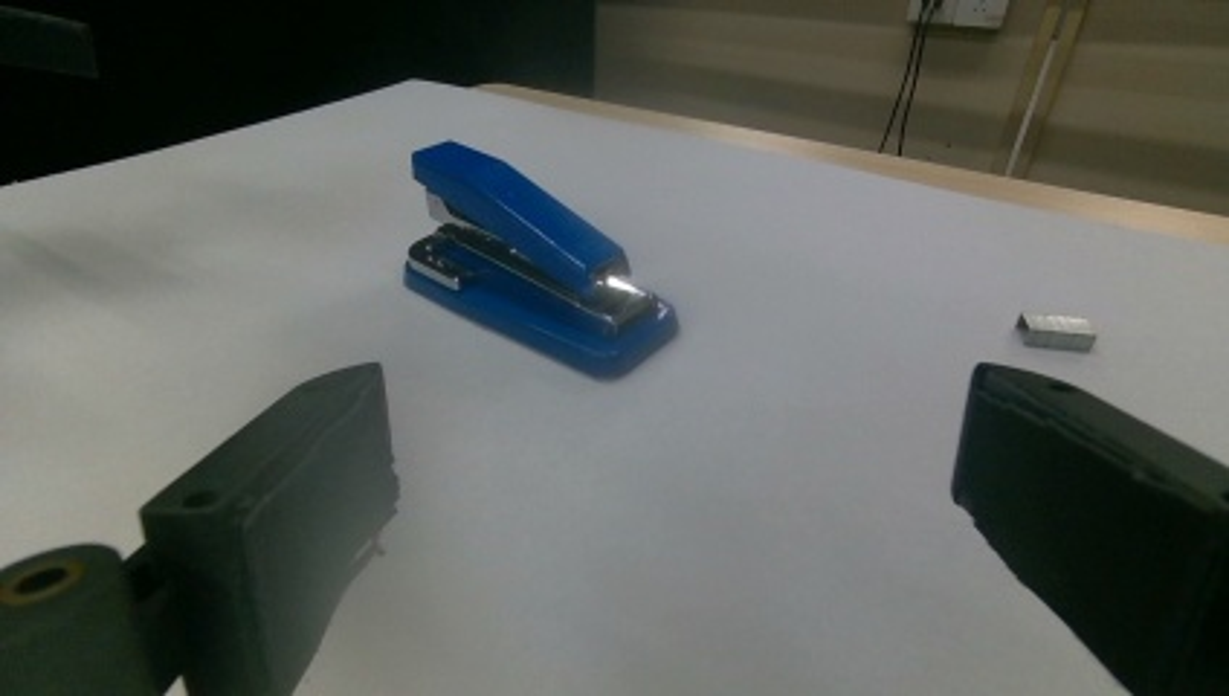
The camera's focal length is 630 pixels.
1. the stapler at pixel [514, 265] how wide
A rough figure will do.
2 inches
